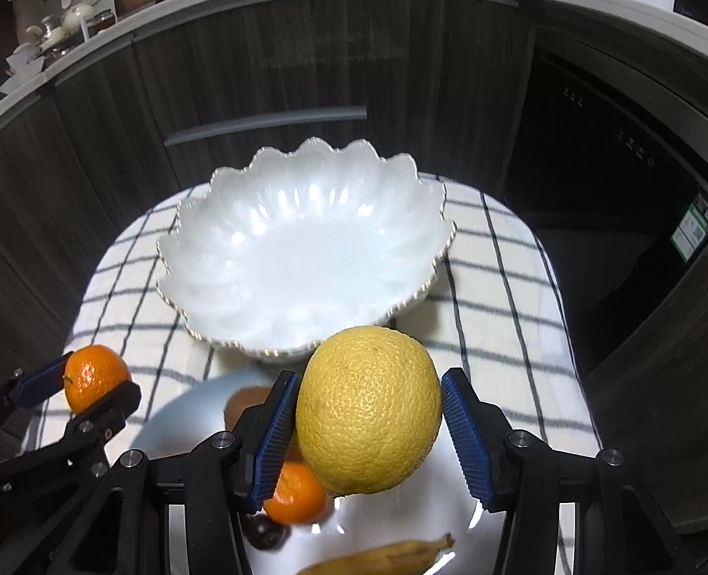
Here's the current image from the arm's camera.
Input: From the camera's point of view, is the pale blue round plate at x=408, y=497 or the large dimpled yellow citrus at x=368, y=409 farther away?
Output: pale blue round plate
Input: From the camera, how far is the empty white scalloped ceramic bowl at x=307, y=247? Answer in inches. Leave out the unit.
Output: 13.9
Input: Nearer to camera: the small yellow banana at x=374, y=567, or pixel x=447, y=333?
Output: small yellow banana at x=374, y=567
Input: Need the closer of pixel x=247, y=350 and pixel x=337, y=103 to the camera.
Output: pixel x=247, y=350
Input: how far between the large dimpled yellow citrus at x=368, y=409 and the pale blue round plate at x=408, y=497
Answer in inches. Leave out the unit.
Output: 6.2
